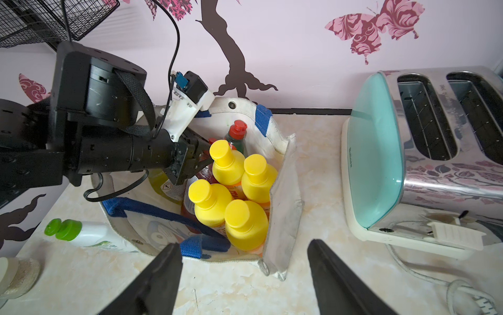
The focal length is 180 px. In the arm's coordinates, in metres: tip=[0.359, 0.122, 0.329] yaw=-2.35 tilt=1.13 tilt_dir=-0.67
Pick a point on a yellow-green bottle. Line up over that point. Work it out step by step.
Yellow-green bottle: at (261, 174)
Where the gripper would land: (266, 269)
Error right in the image ≈ 0.000 m
Error up in the image ≈ 0.088 m
Image right, in the arm's axes = (cos(yaw), sin(yaw)) = (cos(-2.35), sin(-2.35)) = (-0.703, -0.711)
Image up, in the arm's axes = (-sin(yaw), cos(yaw)) = (0.711, -0.703)
Move = error right · image right + error up · image up = 0.000 · (-0.703, -0.711) + 0.088 · (0.711, -0.703) = (0.063, -0.062) m
Target = tip + move = (0.359, 0.122) + (0.063, -0.062) = (0.422, 0.060) m
Distance to move = √(0.063² + (-0.062)²) = 0.088 m
Already lined up (within 0.02 m)? 0.088 ≥ 0.02, so no
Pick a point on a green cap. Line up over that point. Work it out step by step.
Green cap: at (67, 229)
Where the gripper would land: (266, 269)
Error right in the image ≈ -0.336 m
Error up in the image ≈ 0.063 m
Image right, in the arm's axes = (cos(yaw), sin(yaw)) = (cos(-2.35), sin(-2.35)) = (-0.703, -0.711)
Image up, in the arm's axes = (-sin(yaw), cos(yaw)) = (0.711, -0.703)
Move = error right · image right + error up · image up = -0.336 · (-0.703, -0.711) + 0.063 · (0.711, -0.703) = (0.281, 0.195) m
Target = tip + move = (0.359, 0.122) + (0.281, 0.195) = (0.640, 0.317) m
Distance to move = √(0.281² + 0.195²) = 0.342 m
Already lined up (within 0.02 m)? 0.342 ≥ 0.02, so no
